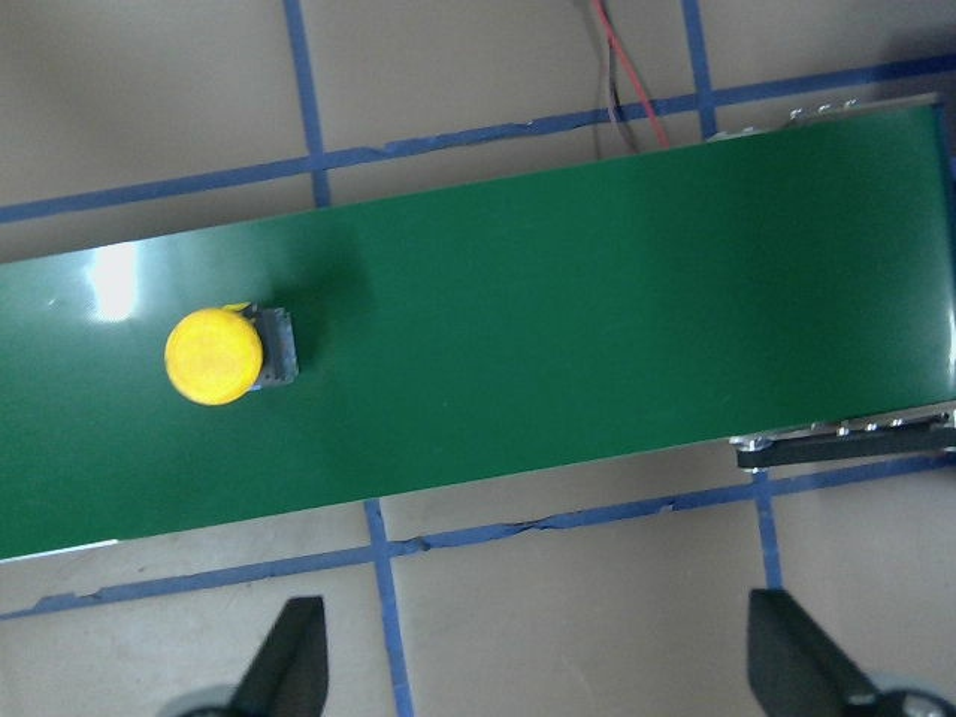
Need to know: does aligning with the yellow button at (214, 347) require a leftward move of the jaws?
(A) Yes
(B) No
Answer:
(A)
Measured only along the gripper's pointing direction, how far away from the fingertips is the yellow button at (214, 347)?
(A) 0.27m
(B) 0.15m
Answer:
(B)
